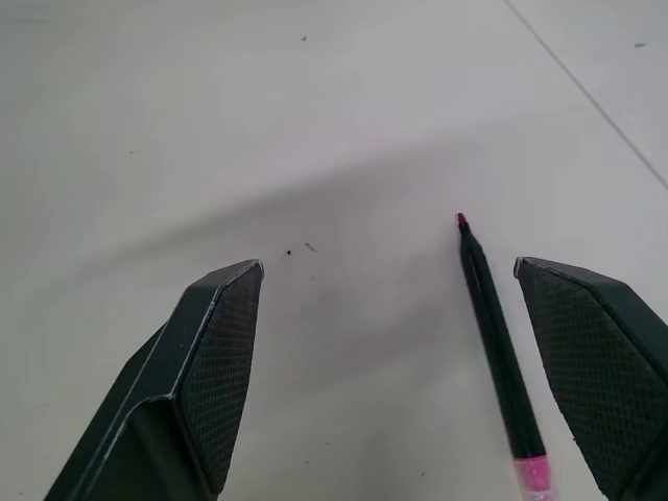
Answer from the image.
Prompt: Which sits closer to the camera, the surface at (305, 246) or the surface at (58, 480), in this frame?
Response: the surface at (58, 480)

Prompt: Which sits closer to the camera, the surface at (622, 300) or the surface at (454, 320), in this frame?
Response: the surface at (622, 300)

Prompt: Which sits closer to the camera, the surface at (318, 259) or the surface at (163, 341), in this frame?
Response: the surface at (163, 341)

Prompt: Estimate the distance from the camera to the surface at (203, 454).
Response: 64mm

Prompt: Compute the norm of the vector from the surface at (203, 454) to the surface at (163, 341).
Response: 19mm

